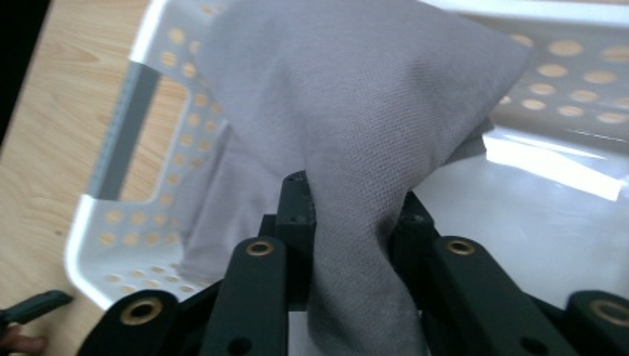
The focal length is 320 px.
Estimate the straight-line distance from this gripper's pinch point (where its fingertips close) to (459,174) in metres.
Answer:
0.090

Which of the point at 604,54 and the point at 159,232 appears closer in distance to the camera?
the point at 604,54

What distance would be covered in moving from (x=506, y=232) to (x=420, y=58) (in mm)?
118

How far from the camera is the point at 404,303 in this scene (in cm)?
7.2

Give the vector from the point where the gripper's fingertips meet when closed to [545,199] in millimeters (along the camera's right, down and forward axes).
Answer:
(102, 4, 41)

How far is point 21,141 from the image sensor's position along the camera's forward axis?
0.371m

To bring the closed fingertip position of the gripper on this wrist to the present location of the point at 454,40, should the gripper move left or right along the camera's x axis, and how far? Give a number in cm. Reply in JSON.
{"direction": "right", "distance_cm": 2.7}

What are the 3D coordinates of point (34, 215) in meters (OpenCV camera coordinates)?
(-0.295, 0.040, 0.339)

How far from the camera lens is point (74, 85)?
0.340m

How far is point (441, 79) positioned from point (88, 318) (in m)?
0.339

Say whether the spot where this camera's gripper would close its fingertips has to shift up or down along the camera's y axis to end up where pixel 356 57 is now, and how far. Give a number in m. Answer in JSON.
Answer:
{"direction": "up", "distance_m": 0.038}

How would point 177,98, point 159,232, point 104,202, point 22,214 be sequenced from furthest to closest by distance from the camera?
1. point 22,214
2. point 177,98
3. point 159,232
4. point 104,202

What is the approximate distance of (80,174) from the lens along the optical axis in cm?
31.4

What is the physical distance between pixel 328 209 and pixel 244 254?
22mm

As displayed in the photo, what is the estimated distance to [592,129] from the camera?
14.7cm

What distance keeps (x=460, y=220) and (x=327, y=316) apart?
0.119 m

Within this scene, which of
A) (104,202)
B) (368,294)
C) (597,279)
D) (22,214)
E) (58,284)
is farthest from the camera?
(22,214)

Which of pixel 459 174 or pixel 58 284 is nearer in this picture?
pixel 459 174

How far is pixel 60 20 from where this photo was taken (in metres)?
0.371

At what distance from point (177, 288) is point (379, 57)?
173 mm

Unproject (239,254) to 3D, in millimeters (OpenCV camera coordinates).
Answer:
(-16, 17, 70)

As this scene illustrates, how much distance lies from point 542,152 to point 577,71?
52 millimetres

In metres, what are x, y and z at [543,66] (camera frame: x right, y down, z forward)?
(0.086, -0.042, 0.120)

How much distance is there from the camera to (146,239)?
0.211 m

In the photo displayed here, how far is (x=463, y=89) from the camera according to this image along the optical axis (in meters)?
0.081

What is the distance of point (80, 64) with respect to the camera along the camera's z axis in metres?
0.341

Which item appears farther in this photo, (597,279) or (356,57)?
(597,279)
